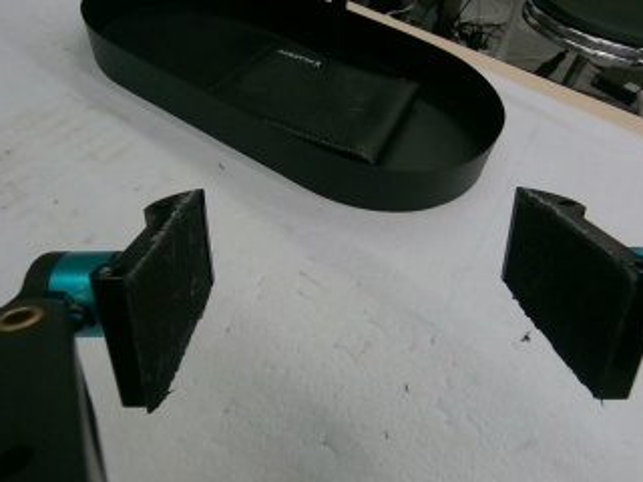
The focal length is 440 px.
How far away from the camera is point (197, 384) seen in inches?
6.40

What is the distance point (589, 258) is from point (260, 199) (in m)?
0.171

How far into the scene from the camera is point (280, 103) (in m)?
0.263

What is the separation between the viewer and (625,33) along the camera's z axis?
0.789 metres

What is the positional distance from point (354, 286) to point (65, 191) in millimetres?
151

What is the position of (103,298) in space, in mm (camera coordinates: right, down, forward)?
(-38, 10, 75)

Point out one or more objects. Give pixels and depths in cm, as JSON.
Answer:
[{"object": "tray", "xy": [441, 181], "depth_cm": 22.4}]

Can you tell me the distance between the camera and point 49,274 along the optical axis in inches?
3.36

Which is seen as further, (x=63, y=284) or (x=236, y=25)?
(x=236, y=25)

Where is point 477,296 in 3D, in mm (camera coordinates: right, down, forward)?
(74, 26, 206)

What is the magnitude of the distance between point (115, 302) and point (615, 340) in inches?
3.47

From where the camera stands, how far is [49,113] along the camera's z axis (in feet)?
0.831

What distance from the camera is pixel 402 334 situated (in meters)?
0.187

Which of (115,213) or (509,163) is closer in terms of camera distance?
(115,213)

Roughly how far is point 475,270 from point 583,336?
0.134 m

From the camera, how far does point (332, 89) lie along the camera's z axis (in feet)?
0.913

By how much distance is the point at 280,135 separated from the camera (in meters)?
0.225
